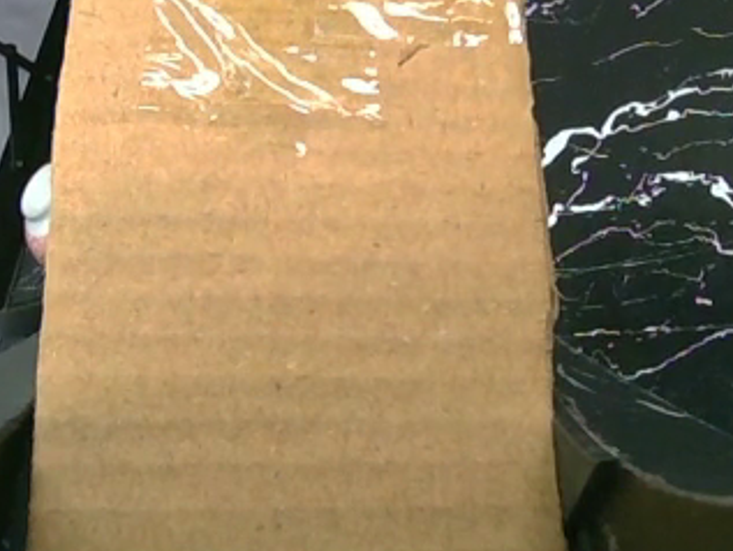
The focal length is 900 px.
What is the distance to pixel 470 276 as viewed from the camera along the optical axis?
9.1 centimetres

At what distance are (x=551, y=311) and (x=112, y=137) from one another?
4.7 cm

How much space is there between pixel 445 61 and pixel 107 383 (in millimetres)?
47

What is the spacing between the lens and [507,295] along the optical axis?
0.09 meters

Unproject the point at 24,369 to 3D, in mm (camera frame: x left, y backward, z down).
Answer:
(36, -96, 10)

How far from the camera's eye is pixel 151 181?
0.288 feet

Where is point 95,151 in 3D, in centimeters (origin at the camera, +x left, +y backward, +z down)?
(2.7, -8.8, -1.2)

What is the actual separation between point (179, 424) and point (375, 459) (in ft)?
0.06

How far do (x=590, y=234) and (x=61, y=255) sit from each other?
0.46 m

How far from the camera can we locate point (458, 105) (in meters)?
0.09

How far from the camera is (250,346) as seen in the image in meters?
0.09

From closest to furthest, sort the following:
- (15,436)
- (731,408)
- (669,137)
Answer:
(15,436) < (731,408) < (669,137)

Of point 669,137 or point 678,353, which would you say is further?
point 669,137

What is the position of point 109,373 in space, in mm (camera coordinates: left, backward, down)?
(24, -83, 9)

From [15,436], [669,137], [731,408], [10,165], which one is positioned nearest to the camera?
[15,436]

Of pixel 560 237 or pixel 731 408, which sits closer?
pixel 731 408

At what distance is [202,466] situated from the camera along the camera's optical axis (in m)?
0.08

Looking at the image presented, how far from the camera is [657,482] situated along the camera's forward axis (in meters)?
0.07

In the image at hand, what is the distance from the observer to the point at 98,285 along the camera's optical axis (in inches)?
3.35

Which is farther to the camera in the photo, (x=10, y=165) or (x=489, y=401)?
(x=10, y=165)

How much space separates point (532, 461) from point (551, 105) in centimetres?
50.5

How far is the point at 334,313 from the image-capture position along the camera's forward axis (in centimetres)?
8.8

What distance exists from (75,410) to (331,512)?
25mm
